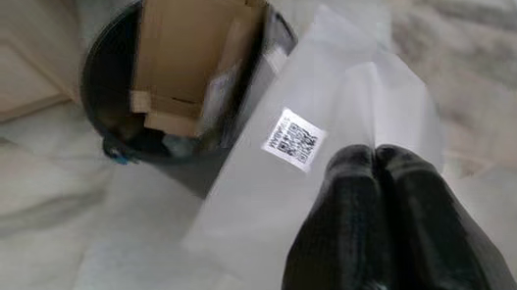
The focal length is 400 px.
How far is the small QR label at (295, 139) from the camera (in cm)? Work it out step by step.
Physical size ≈ 1.6 cm
Edges: (274, 128), (317, 151)
Size in the image = √((317 - 274)² + (151 - 128)²) = 49 px
Distance from the camera = focal length · physical size / size in the image = 400 · 1.6 / 49 = 13.1 cm
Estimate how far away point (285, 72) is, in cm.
13.1
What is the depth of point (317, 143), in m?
0.127
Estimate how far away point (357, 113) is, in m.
0.128
